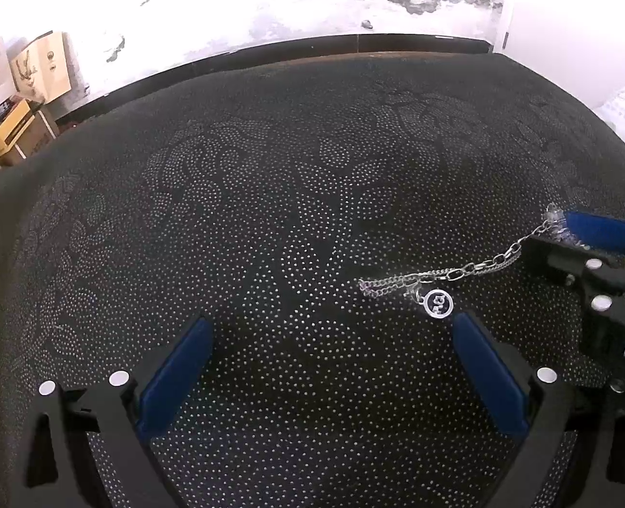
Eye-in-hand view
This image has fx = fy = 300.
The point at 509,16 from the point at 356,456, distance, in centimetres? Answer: Close to 181.3 centimetres.
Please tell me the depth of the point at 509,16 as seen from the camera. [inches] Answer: Looks like 35.1 inches.
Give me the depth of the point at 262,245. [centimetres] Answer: The depth is 13.8 centimetres.
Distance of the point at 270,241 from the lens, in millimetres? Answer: 138 millimetres, roughly.
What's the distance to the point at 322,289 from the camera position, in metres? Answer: 0.124 metres from the camera.
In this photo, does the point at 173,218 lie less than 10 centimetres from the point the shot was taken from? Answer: No.
